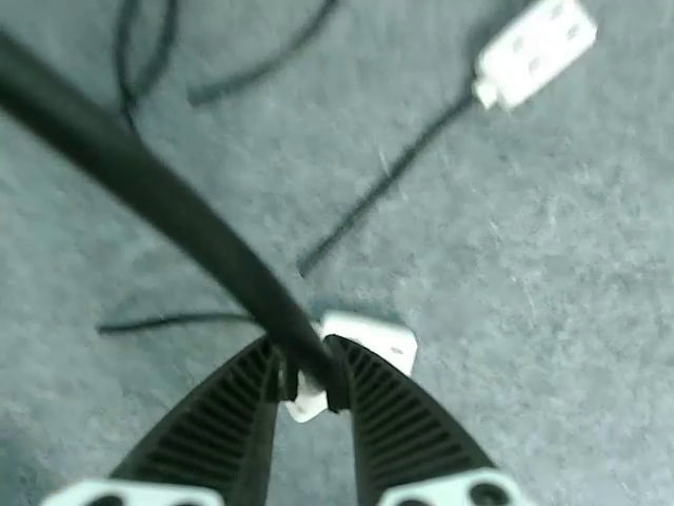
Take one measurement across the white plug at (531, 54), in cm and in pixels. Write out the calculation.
Real size ≈ 3.2 cm
Opposite edges: (507, 26), (552, 78)
Size in the image = √((552 - 507)² + (78 - 26)²) = 69 px
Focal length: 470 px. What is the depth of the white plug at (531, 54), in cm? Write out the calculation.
Distance = focal length · real size / size in the image = 470 · 3.2 / 69 = 21.8 cm
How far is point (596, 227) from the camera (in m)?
0.245
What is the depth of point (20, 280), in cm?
26.2
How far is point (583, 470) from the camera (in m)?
0.258
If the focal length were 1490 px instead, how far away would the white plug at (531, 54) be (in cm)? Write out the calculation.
Distance = focal length · real size / size in the image = 1490 · 3.2 / 69 = 69.1 cm
